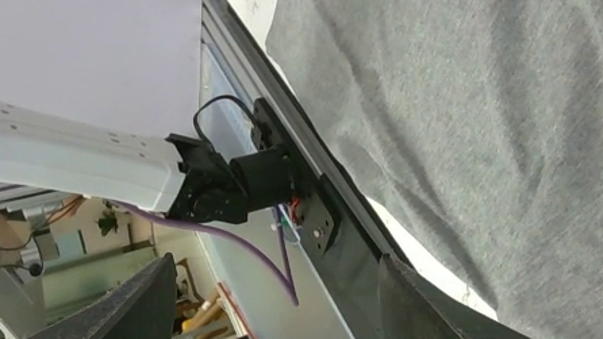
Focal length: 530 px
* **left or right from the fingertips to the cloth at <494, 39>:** right
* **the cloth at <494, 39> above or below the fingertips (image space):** above
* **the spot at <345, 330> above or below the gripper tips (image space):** below
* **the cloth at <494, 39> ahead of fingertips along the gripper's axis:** 18 centimetres
